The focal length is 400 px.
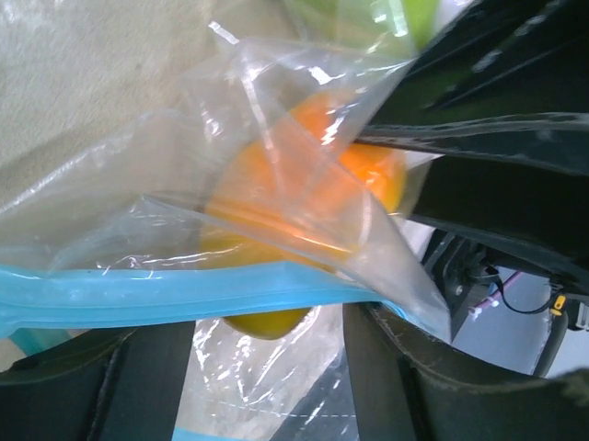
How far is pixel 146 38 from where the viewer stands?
5.27 inches

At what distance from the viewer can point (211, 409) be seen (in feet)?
0.63

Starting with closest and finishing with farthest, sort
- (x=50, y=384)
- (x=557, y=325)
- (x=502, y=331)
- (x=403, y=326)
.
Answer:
(x=50, y=384) → (x=403, y=326) → (x=502, y=331) → (x=557, y=325)

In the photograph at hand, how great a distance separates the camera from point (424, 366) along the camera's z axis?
0.237 ft

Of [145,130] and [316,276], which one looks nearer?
[316,276]

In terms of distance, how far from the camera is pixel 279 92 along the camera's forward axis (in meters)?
0.15

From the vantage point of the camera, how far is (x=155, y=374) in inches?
3.83

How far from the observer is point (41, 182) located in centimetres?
11.7

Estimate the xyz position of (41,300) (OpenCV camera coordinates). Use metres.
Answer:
(-0.064, 0.020, 0.099)

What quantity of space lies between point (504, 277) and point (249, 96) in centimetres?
42.3

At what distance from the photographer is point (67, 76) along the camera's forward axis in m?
0.12

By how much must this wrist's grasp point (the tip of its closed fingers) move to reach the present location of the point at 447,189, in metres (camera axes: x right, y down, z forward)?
(0.073, -0.038, 0.016)

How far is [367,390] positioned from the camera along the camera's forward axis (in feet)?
0.33

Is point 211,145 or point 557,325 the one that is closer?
point 211,145

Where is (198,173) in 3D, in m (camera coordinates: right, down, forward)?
(-0.037, -0.018, 0.151)

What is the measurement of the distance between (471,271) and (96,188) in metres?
0.36

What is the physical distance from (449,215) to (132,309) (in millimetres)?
121

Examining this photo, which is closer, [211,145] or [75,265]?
[75,265]

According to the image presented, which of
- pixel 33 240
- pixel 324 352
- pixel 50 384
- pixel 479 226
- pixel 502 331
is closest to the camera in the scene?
pixel 50 384

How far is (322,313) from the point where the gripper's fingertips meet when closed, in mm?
103

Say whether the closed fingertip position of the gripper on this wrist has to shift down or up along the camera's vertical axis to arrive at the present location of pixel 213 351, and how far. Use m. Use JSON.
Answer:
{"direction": "down", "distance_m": 0.036}

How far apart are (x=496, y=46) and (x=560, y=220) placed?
6.3 centimetres

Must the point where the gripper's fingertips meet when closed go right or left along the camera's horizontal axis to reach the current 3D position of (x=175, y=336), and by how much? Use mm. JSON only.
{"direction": "left", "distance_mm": 25}

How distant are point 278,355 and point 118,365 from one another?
15.3 centimetres

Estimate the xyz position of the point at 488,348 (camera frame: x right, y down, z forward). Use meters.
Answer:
(0.252, 0.167, 0.517)

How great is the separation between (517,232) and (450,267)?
0.22 m

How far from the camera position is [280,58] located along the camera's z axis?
0.16 meters
